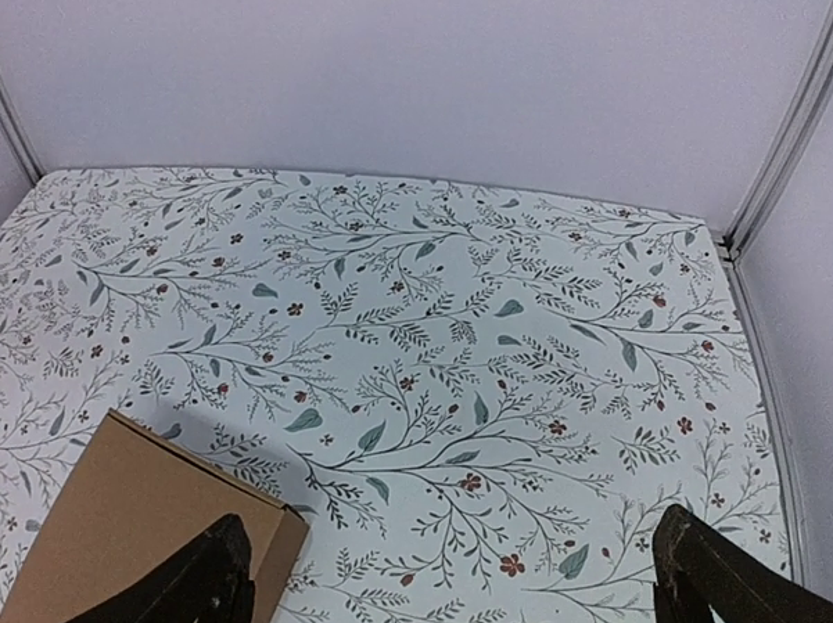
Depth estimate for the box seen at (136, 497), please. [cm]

It's about 27.2 centimeters away.

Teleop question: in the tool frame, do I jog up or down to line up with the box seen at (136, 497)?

You'd move down.

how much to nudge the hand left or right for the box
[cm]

Roughly 22.5 centimeters to the left.

